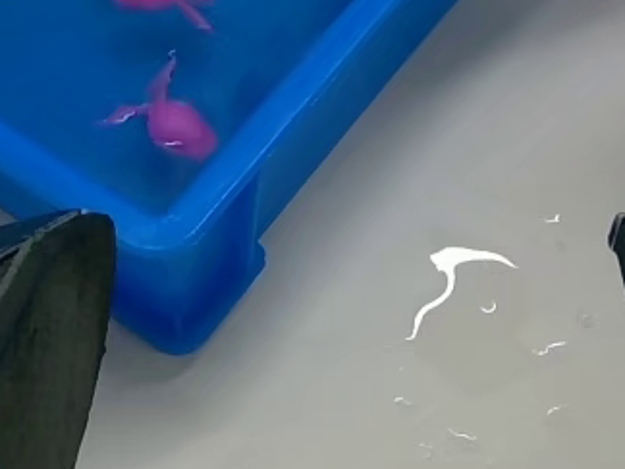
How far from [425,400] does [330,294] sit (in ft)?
0.150

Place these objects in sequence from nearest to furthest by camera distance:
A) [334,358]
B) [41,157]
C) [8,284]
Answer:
[8,284] < [41,157] < [334,358]

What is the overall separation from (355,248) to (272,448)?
0.073 m

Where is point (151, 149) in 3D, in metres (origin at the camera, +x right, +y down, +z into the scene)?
(-0.054, -0.028, 0.255)

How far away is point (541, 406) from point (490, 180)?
84 millimetres

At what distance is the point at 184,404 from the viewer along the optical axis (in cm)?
22.7

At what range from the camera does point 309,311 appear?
0.244 metres

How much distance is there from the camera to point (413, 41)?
291 mm

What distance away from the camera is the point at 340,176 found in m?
0.268

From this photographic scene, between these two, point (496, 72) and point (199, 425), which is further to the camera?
point (496, 72)

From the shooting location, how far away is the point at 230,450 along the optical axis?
22.2 centimetres

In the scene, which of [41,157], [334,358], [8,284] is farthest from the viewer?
[334,358]

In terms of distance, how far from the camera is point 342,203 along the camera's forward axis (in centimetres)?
26.3

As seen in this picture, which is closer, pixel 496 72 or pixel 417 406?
pixel 417 406

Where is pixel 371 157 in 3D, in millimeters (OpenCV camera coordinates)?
(21, -27, 274)

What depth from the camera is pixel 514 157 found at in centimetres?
28.0

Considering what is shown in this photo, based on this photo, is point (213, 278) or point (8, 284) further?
point (213, 278)

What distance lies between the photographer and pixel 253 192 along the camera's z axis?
0.204m

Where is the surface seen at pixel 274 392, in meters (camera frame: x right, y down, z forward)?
(-0.012, 0.049, 0.231)

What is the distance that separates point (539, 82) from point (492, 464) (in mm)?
152

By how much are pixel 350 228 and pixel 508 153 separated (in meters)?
0.069

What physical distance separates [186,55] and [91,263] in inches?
7.63

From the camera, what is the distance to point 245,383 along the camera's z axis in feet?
0.761
